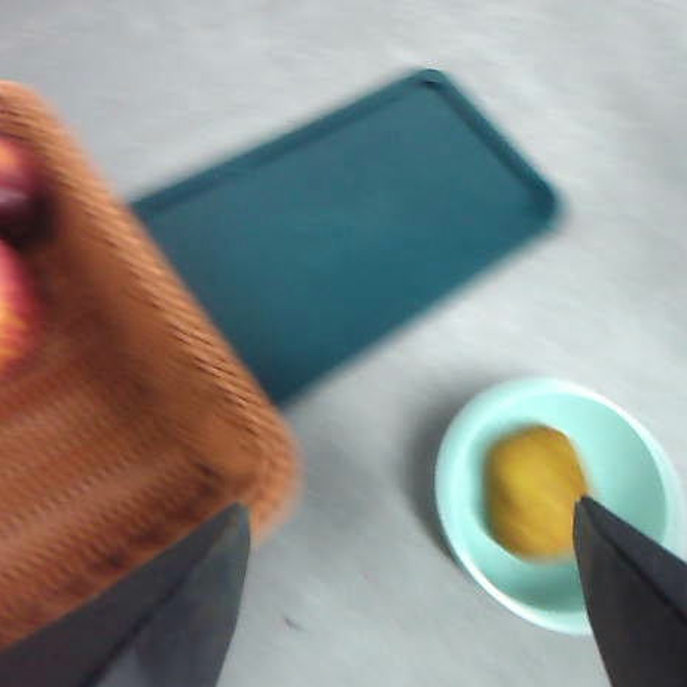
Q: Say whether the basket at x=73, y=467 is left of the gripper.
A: Yes.
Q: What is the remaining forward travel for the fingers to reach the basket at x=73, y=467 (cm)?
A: 19.2 cm.
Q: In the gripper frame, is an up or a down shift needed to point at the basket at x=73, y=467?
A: Down.
